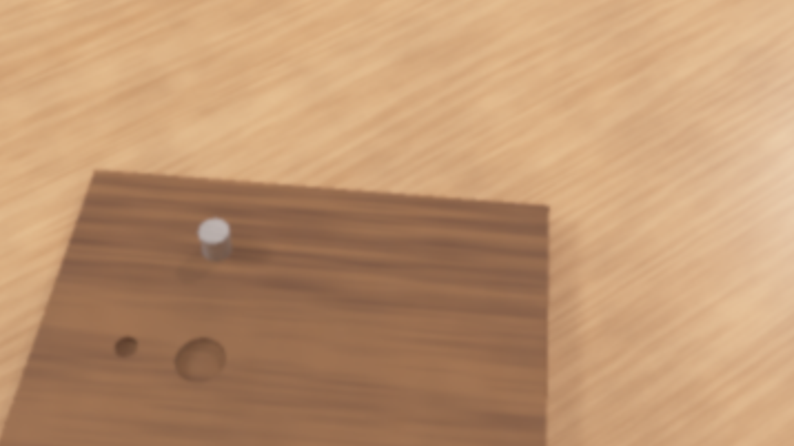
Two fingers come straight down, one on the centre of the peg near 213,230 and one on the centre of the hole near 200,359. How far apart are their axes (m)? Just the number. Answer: 0.048
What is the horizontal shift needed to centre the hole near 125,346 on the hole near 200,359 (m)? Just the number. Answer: 0.028
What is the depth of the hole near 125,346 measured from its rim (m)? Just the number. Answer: 0.003
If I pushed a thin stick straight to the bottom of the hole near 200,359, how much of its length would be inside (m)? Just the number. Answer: 0.004
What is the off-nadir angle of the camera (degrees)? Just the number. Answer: 37
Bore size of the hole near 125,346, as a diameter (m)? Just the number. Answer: 0.009
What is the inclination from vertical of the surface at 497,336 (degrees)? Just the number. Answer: 90
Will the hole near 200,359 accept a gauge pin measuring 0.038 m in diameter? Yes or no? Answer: no
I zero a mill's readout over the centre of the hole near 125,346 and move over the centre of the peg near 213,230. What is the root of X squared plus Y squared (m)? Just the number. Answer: 0.052
